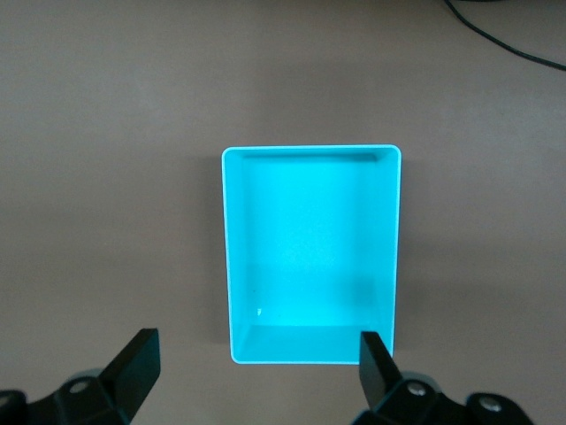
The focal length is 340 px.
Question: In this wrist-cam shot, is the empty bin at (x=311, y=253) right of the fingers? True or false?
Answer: true

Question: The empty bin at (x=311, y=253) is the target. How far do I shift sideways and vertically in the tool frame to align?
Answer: right: 5.9 centimetres, then down: 5.5 centimetres

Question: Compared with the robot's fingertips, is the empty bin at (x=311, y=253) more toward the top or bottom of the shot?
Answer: top

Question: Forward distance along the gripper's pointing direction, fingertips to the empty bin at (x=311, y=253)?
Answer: 41.1 centimetres

